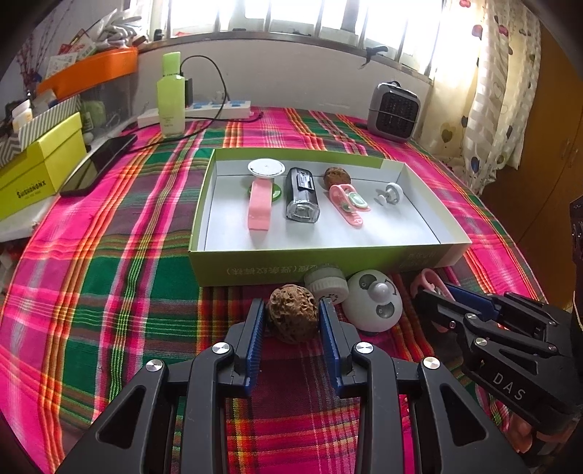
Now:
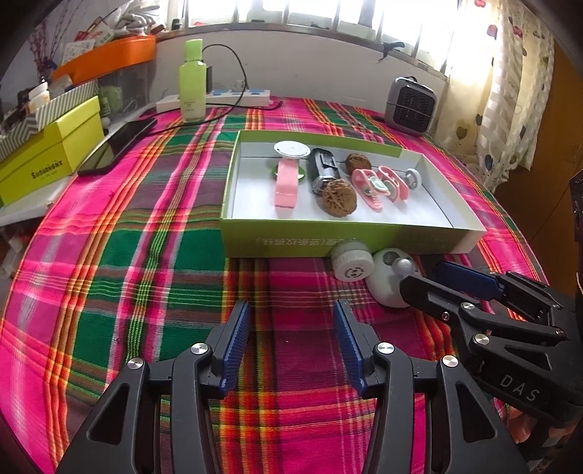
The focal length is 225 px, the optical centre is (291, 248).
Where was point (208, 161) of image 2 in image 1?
[185, 181]
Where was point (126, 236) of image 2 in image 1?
[105, 263]
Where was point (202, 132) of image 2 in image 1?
[180, 148]
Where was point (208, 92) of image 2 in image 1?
[188, 105]
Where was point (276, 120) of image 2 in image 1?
[255, 133]
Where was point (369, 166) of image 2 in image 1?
[348, 180]
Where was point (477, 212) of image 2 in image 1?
[463, 219]
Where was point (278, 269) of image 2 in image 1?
[252, 297]
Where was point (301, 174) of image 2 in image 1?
[276, 192]
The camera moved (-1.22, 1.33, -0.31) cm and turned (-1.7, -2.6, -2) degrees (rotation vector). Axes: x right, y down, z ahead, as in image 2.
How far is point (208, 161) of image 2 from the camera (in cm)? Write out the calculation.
In image 1: (185, 181)
Lens distortion: too large to triangulate
Depth by eye ~ 23.2 cm
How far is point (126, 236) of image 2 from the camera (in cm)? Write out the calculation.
In image 1: (105, 263)
Lens distortion: too large to triangulate
Depth by eye ~ 15.3 cm
